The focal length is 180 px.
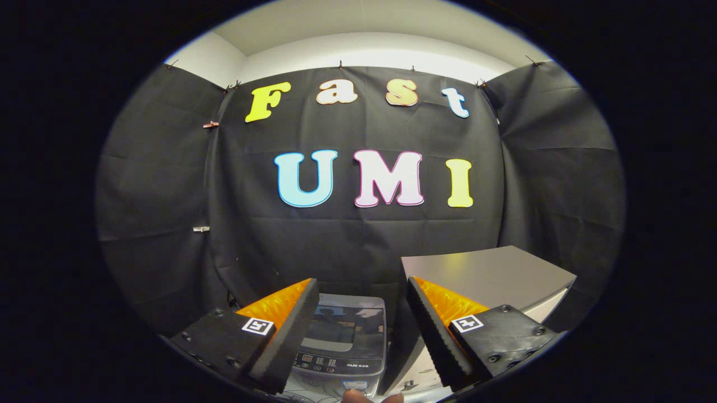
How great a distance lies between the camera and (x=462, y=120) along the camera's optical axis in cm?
88.3

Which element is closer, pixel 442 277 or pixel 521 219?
pixel 442 277

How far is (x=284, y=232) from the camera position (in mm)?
843

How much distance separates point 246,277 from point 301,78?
4.781 feet

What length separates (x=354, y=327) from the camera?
412 millimetres

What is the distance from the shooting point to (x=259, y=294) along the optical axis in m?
0.839

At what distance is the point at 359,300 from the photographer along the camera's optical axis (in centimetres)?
52.0

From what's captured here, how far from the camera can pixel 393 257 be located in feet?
2.902

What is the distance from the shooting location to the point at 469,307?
0.085m

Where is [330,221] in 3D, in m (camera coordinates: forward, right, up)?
(0.866, -0.155, -0.066)

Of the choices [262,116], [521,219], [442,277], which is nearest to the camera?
[442,277]

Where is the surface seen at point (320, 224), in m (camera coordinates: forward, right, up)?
(0.861, -0.206, -0.082)

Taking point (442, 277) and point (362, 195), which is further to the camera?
point (362, 195)

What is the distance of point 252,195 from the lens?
824 millimetres

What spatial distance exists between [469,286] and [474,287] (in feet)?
0.041

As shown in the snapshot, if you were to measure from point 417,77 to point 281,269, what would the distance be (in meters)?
1.574

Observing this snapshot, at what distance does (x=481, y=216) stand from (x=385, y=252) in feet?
1.954

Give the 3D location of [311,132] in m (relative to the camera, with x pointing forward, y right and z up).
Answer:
(0.856, -0.269, 0.461)

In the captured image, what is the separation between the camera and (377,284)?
87.7 cm

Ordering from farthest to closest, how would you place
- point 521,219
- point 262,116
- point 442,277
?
1. point 262,116
2. point 521,219
3. point 442,277

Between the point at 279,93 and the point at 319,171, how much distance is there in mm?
691

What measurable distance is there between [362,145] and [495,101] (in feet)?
3.247
